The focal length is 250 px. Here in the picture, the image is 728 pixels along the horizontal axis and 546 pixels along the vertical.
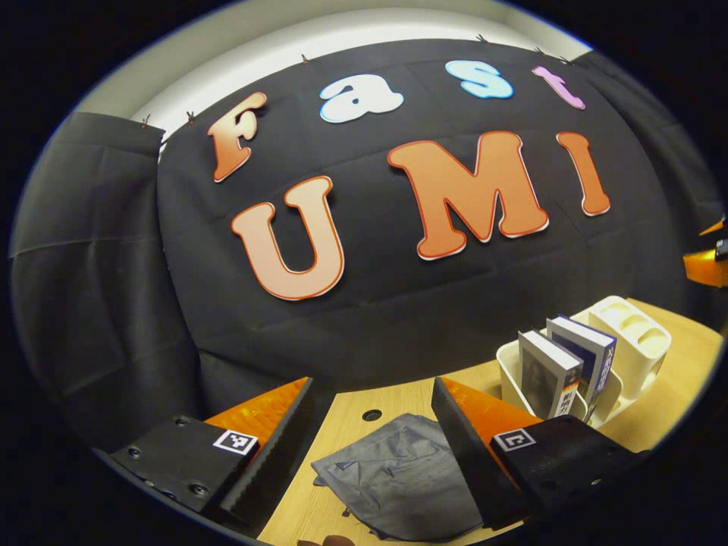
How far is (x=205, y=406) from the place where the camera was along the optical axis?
589 millimetres

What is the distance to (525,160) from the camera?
45.5 cm

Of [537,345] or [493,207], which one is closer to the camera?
[537,345]

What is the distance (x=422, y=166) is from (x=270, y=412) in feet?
1.904

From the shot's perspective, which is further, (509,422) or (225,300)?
(225,300)

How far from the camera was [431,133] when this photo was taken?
490mm

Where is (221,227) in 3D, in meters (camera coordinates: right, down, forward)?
(-0.422, -0.156, 0.619)

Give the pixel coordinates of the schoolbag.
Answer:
(400,478)

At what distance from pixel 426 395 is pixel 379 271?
433 millimetres

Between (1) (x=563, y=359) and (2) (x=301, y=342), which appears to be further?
(2) (x=301, y=342)

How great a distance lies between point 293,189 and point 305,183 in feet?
0.123

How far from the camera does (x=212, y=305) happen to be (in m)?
0.650

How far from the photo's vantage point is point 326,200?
0.568 metres

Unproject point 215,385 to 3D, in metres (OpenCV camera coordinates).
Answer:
(-0.524, 0.445, 0.648)

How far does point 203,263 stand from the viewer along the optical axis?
0.634 meters

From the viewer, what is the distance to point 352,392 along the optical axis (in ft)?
2.368

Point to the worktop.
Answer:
[347, 425]

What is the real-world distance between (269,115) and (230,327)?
0.763m

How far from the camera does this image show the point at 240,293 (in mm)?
642
